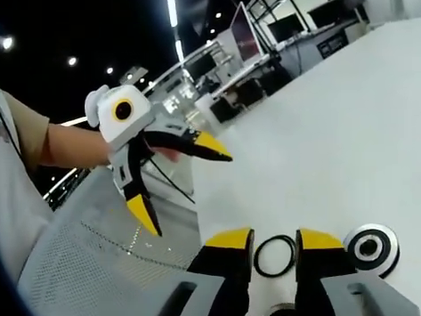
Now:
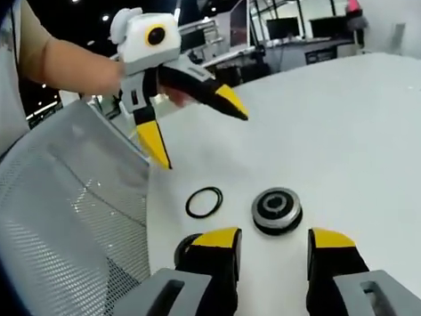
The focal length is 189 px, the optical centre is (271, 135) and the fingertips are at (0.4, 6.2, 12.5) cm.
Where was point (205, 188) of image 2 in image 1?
[271, 237]
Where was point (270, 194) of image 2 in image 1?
[360, 237]
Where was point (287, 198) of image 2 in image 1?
[381, 239]
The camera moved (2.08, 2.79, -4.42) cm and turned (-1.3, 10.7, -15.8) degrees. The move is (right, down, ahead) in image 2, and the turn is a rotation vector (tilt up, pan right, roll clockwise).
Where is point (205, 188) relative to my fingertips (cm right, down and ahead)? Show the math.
In image 1: (271, 237)
Lens distortion: too large to triangulate
Depth by eye ~ 21.0 cm
Right of the camera ~ -8.0 cm
Down from the camera ~ 6.3 cm
From the fingertips = (right, down, depth) - fingertips = (-8.0, 6.3, 21.0) - (0.4, 6.2, 12.5) = (-8.4, 0.1, 8.5) cm
If I closed now, would that point be between the fingertips? no
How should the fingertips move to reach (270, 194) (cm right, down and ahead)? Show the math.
In image 1: (360, 237)
Lens distortion: too large to triangulate
Depth by eye ~ 16.2 cm
Right of the camera ~ -0.2 cm
Down from the camera ~ 5.2 cm
From the fingertips = (right, down, depth) - fingertips = (-0.2, 5.2, 16.2) - (0.4, 6.2, 12.5) = (-0.6, -1.0, 3.7) cm
If I closed now, would that point be between the fingertips? no
